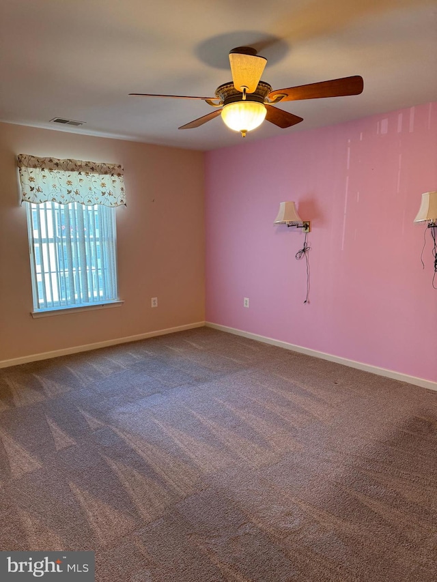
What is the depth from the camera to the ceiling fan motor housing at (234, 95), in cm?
209.0
